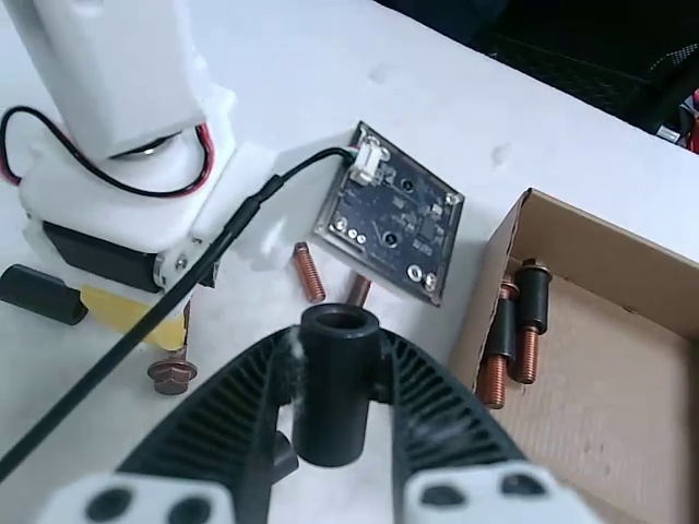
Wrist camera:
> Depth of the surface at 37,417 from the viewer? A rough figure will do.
8 inches.
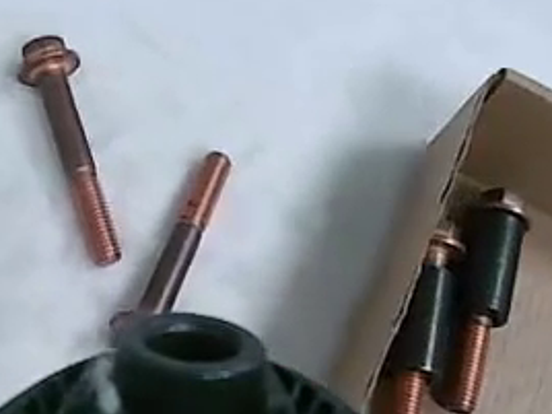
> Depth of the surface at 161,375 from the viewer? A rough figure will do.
4 inches.
